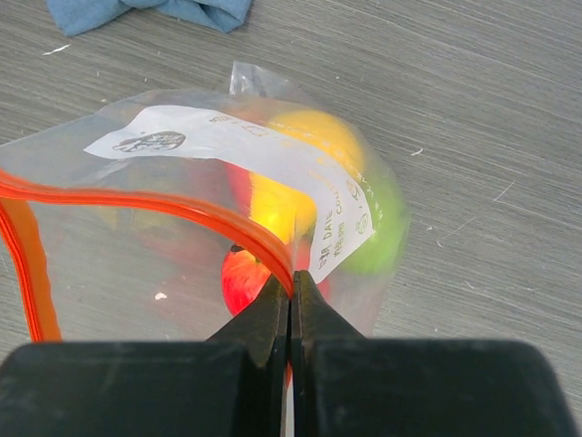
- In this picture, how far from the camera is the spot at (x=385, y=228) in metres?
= 0.358
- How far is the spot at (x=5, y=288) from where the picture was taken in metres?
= 0.350
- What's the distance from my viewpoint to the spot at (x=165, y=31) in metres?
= 0.360
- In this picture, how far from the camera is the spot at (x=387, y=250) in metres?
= 0.361
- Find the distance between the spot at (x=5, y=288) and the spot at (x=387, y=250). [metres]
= 0.349
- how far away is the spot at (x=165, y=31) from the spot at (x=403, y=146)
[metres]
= 0.243
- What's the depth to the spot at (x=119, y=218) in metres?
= 0.355
